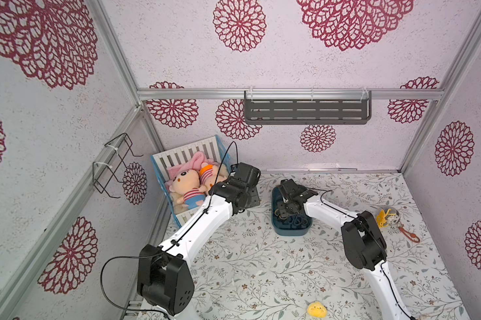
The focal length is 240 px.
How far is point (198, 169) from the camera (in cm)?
108.4
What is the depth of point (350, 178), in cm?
122.5
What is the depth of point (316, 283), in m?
0.883
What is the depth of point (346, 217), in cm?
65.0
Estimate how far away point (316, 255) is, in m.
0.954
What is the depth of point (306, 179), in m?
1.221
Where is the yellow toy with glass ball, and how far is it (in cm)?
(387, 216), 98.9 cm
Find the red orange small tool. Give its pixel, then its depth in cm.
(410, 235), 100.8 cm
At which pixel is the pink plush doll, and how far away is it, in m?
(183, 179), 0.985 m
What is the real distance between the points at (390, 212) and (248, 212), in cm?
59.9
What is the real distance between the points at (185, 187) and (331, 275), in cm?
66.6
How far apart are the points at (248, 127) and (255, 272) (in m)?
0.627
